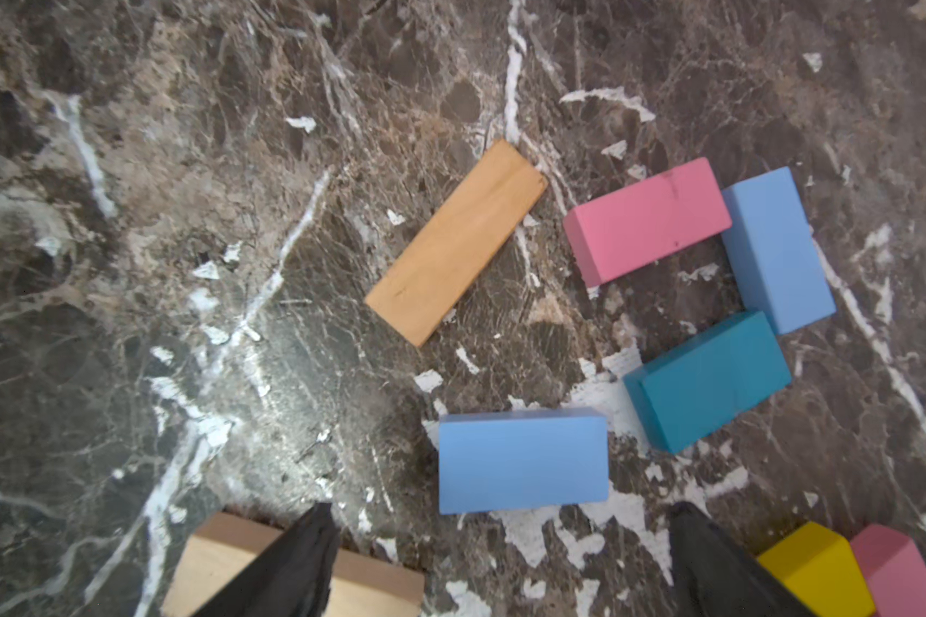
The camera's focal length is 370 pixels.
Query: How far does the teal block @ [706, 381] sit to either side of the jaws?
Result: 3.1 in right
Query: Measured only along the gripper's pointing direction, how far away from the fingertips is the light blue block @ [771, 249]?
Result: 3.2 in
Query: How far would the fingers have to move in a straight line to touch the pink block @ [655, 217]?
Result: 4.5 in
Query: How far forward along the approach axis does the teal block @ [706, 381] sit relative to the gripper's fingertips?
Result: 2.1 in
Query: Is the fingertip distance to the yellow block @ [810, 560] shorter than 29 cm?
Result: yes
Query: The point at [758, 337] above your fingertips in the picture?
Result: yes
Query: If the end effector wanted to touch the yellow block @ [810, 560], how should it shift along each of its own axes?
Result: 4.8 in right, 2.2 in down and 1.1 in forward
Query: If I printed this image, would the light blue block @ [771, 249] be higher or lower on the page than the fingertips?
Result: higher
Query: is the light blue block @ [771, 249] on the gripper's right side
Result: yes
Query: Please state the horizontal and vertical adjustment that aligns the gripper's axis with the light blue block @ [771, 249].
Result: 4.3 in right and 1.8 in up
